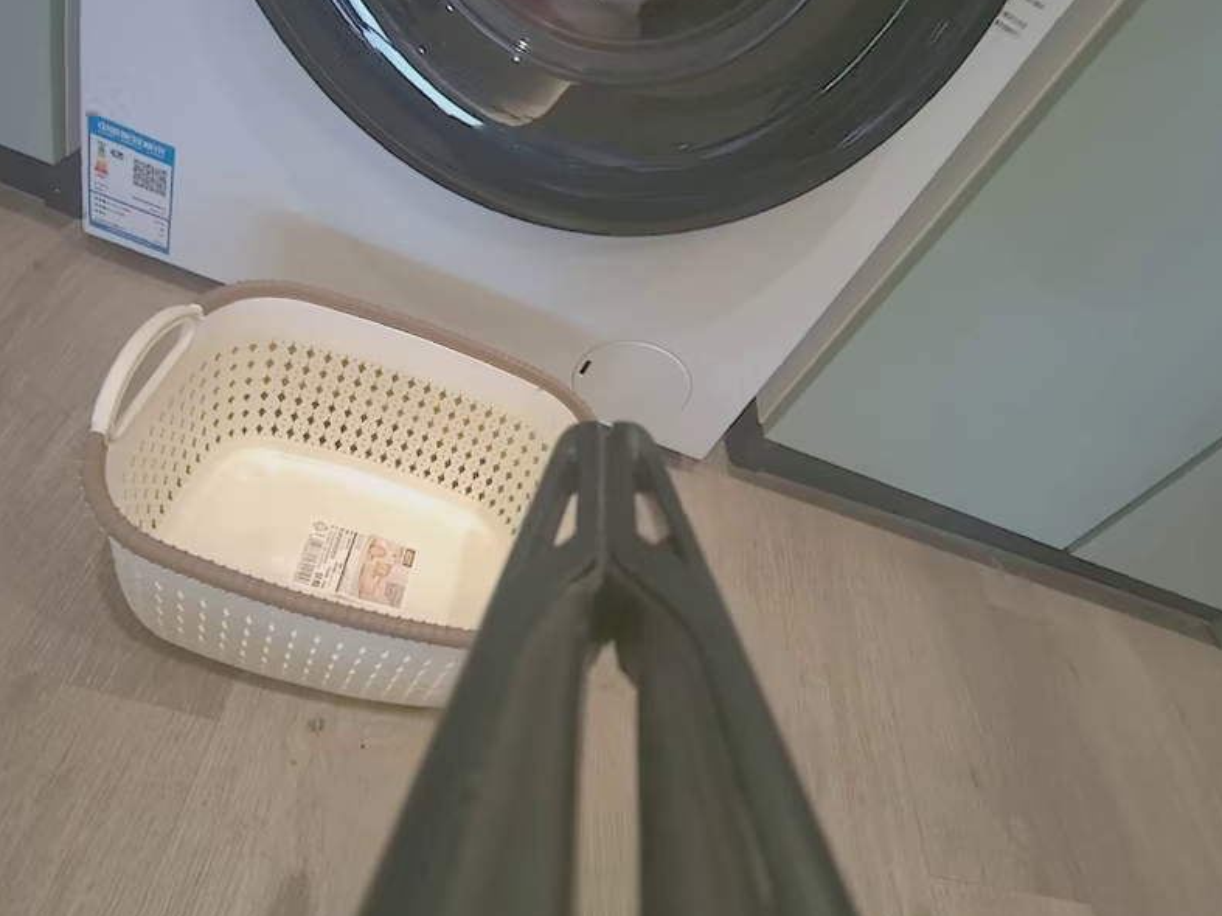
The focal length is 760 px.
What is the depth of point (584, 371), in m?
0.71
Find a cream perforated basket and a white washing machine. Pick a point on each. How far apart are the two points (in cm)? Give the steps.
Cream perforated basket: at (325, 441), depth ~ 61.3 cm
White washing machine: at (539, 76), depth ~ 51.2 cm
Gap across the image ~ 31.6 cm
Depth gap = 61.3 - 51.2 = 10.1 cm
Straight-line distance = sqrt(gap across the image**2 + depth gap**2) = sqrt(31.6**2 + 10.1**2) = 33.2 cm
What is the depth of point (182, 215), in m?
0.63
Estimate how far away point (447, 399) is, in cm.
59.5
